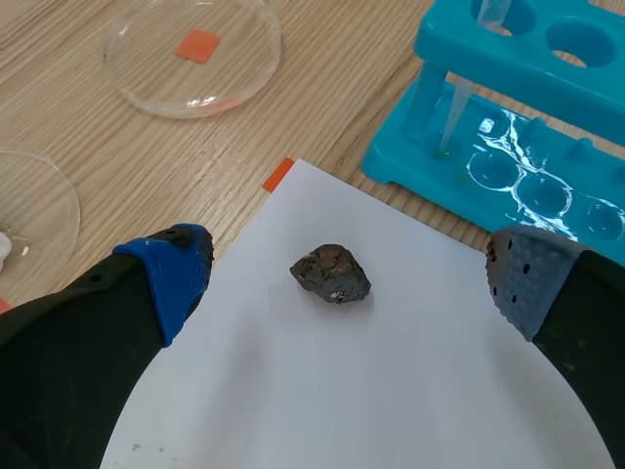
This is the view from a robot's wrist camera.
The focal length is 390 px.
How far back is pixel column 378, row 47 relative to the white sheet at column 371, row 392, as seen by the camera? [inches] Round it.
3
How far from the camera would you say pixel column 231, row 451 is? [inches] Round it.
5
Distance of pixel column 267, row 300 from the lens? [inches] Round it.
6
Could you figure out which of pixel column 397, row 159 and pixel column 386, row 16 is farther away?
pixel column 386, row 16
